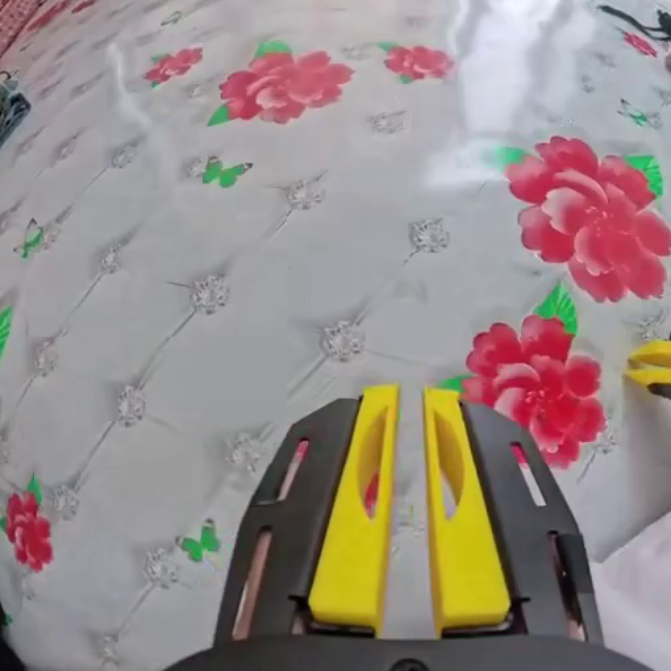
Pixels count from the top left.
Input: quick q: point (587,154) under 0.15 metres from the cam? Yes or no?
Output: No
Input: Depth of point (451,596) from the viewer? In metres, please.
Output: Roughly 0.054 metres
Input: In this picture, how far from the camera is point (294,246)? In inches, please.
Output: Roughly 11.2 inches
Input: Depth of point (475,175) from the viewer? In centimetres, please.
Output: Roughly 29.1 centimetres
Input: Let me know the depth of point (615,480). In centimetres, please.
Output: Roughly 20.8 centimetres
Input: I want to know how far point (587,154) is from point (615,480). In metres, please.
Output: Roughly 0.312 metres
